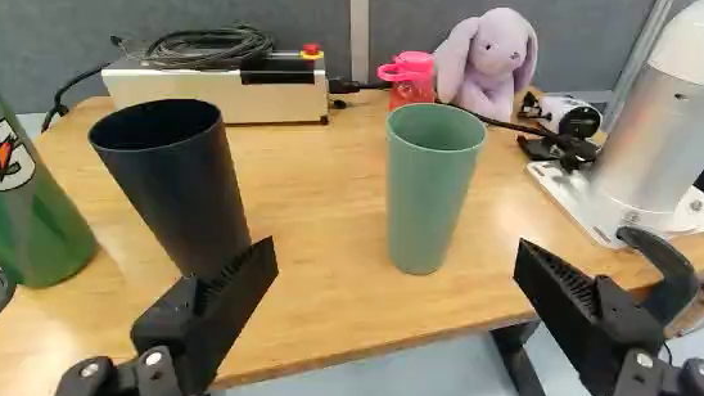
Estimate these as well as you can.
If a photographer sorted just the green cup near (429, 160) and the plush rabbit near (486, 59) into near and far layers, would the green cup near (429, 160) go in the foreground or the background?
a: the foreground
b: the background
a
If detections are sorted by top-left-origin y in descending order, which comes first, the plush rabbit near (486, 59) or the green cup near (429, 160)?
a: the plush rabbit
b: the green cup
b
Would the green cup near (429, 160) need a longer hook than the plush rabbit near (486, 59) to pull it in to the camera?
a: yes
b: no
b
